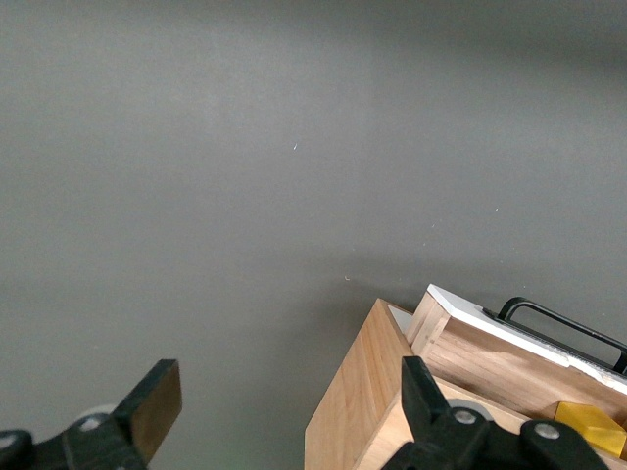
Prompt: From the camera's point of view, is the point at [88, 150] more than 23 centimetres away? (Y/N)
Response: Y.

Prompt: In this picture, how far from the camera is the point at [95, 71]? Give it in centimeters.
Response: Around 50.2 centimetres.

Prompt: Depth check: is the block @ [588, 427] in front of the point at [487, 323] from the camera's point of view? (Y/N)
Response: N.

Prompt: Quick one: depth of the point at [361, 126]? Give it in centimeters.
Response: Around 52.2 centimetres.

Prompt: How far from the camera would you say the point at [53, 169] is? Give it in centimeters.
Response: Around 52.7 centimetres.

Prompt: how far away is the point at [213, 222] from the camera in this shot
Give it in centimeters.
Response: Around 54.7 centimetres.

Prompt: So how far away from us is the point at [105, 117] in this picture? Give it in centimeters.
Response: Around 51.4 centimetres.

